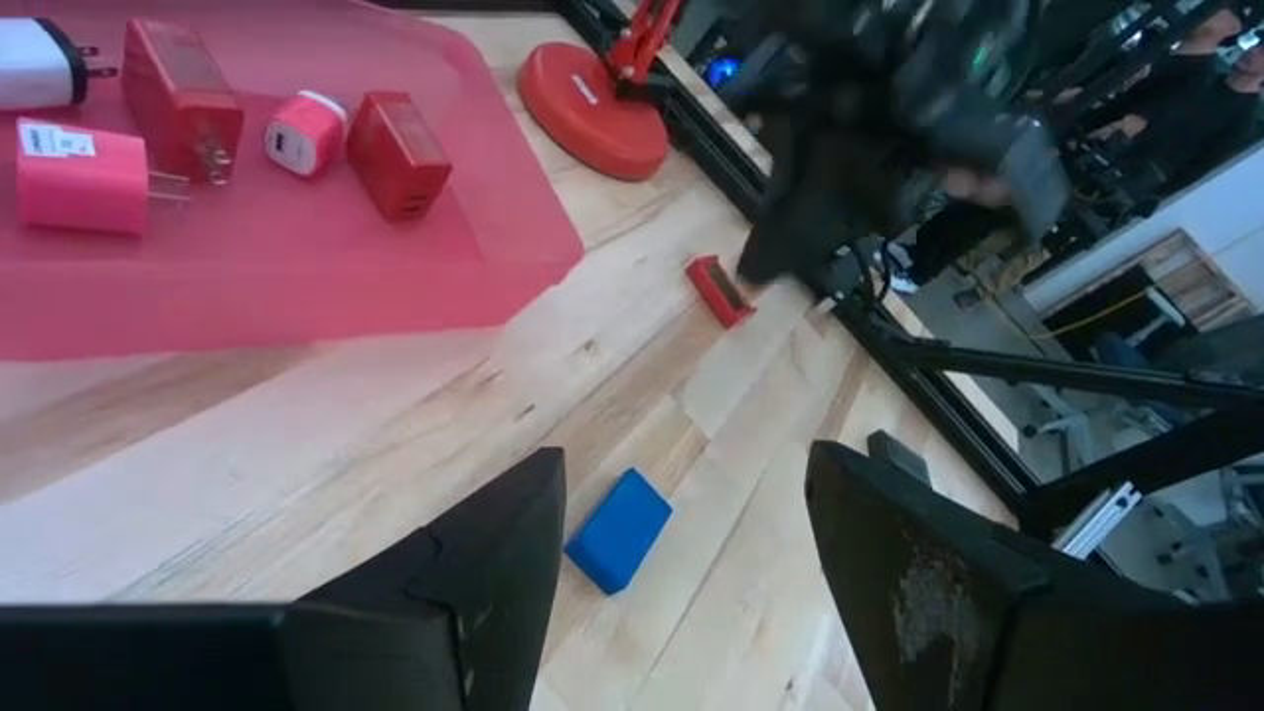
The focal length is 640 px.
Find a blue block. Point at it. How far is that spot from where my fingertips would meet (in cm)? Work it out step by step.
Where the fingertips would meet: pixel (696, 474), depth ~ 11.0 cm
Blue block: pixel (607, 550), depth ~ 32.3 cm
Ahead = object depth - fingertip depth = 32.3 - 11.0 = 21.3 cm
Right of the fingertips ~ -2.5 cm
Down from the fingertips ~ 7.6 cm
Straight-line distance = sqrt(ahead**2 + right**2 + down**2) = sqrt(21.3**2 + (-2.5)**2 + 7.6**2) = 22.8 cm
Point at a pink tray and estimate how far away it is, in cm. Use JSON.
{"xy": [204, 279], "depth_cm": 22.1}
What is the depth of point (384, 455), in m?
0.297
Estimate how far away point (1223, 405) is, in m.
0.556
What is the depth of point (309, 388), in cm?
29.2
